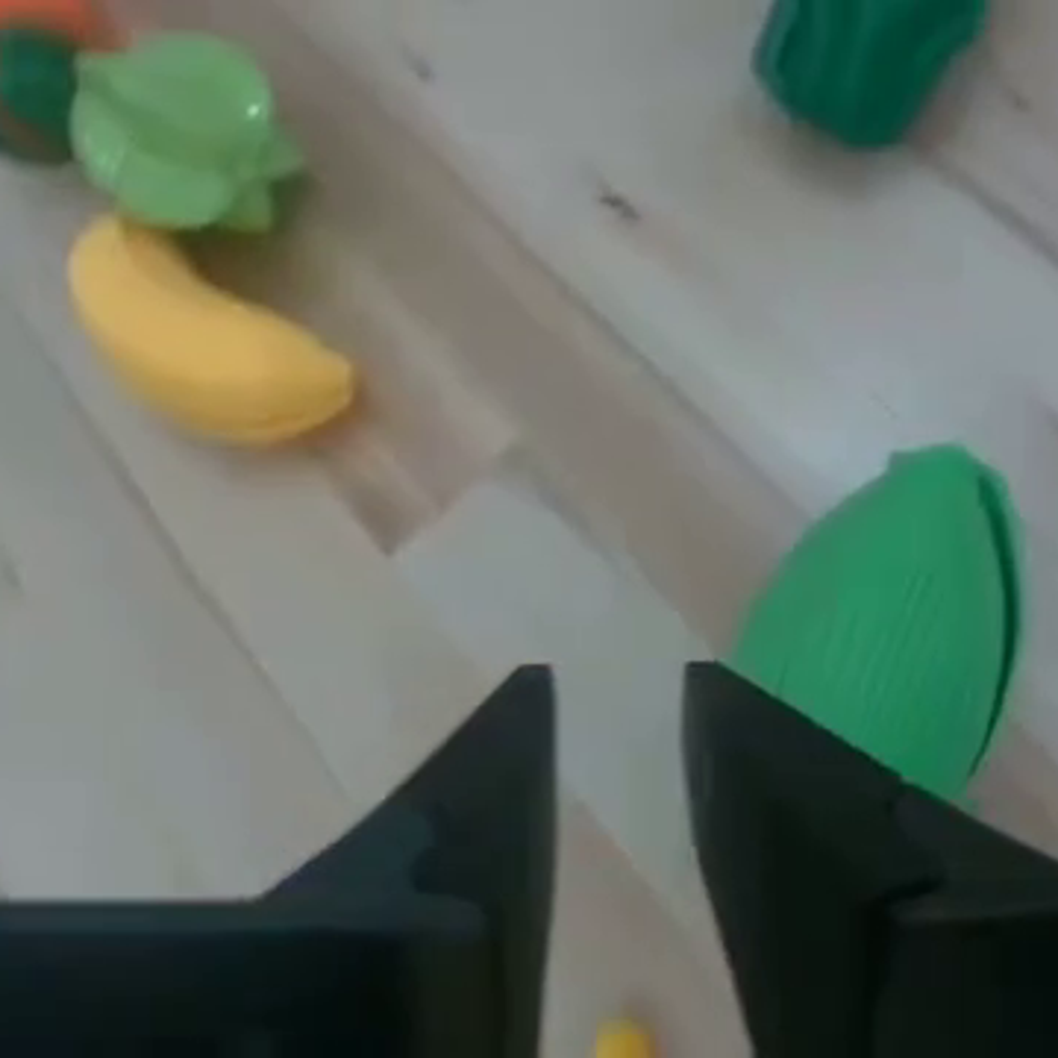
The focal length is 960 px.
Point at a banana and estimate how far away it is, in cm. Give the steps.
Position in the image: (236, 371)
Edge pixels: (155, 408), (231, 297)
Size in the image = sqrt((231 - 155)^2 + (408 - 297)^2) = 135 px
Physical size ≈ 3.4 cm
Depth = focal length * physical size / size in the image = 960 * 3.4 / 135 = 24.2 cm
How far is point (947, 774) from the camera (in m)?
0.160
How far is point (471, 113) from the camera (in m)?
0.260
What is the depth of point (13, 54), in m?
0.270
